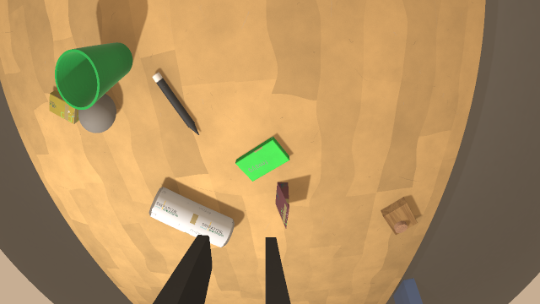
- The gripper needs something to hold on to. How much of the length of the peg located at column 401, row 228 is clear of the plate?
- approx. 9 mm
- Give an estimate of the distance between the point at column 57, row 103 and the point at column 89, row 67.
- approx. 117 mm
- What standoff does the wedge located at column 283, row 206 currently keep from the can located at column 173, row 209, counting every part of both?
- approx. 75 mm
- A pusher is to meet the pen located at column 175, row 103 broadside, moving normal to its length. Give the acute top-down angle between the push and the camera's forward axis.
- approx. 61 degrees
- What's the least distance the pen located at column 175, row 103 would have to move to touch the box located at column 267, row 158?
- approx. 63 mm
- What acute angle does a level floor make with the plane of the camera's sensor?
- approx. 32 degrees
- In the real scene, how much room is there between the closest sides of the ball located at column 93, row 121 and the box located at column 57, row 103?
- approx. 30 mm
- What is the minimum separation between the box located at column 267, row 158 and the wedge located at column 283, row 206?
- approx. 28 mm
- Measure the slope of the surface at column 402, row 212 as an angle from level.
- approx. 1 degree
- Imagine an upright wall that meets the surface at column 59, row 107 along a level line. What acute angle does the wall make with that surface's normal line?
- approx. 0 degrees
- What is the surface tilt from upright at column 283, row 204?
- approx. 16 degrees
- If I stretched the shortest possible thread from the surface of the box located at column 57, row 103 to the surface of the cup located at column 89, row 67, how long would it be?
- approx. 81 mm
